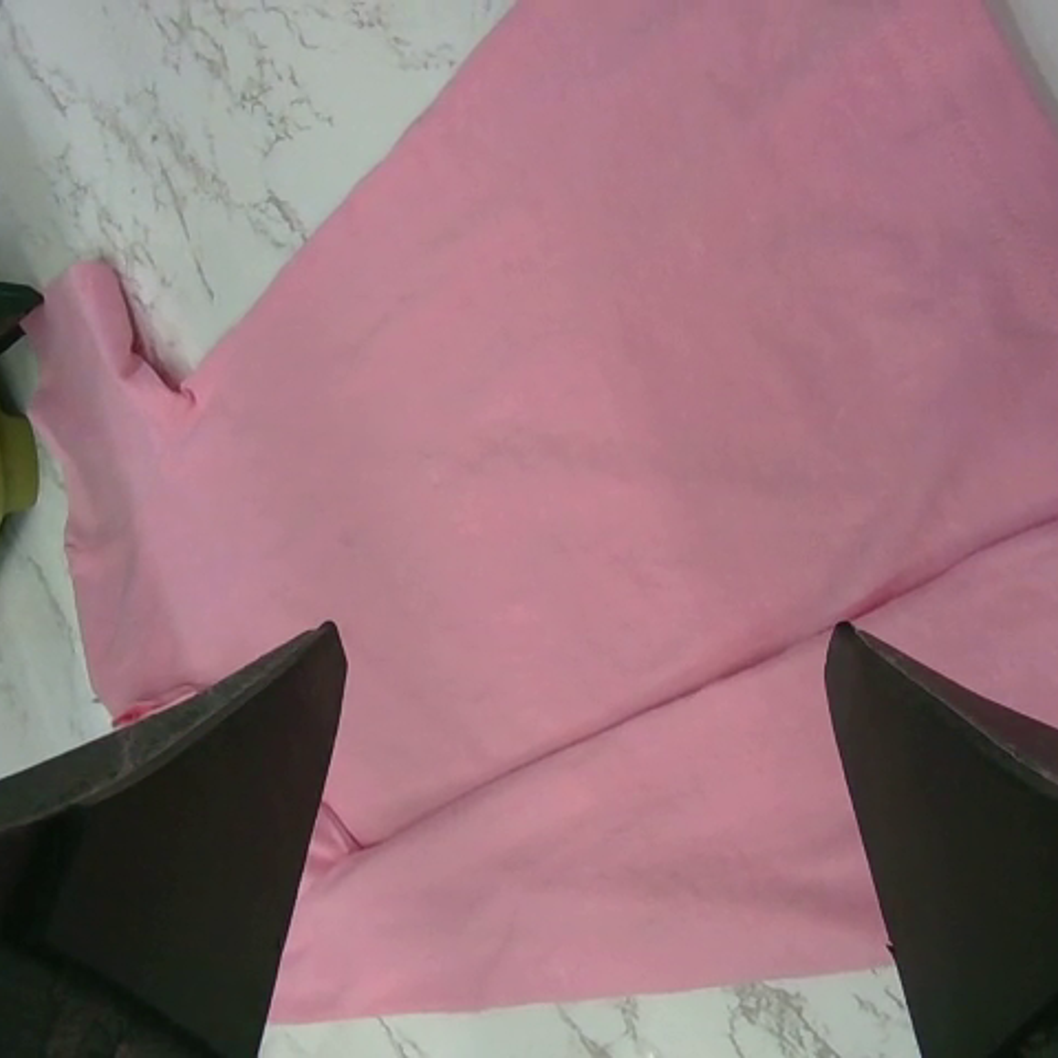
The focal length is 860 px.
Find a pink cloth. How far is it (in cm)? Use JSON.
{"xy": [737, 329], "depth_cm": 27.4}
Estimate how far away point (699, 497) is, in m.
0.292
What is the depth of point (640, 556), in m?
0.310
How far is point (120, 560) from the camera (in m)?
0.563
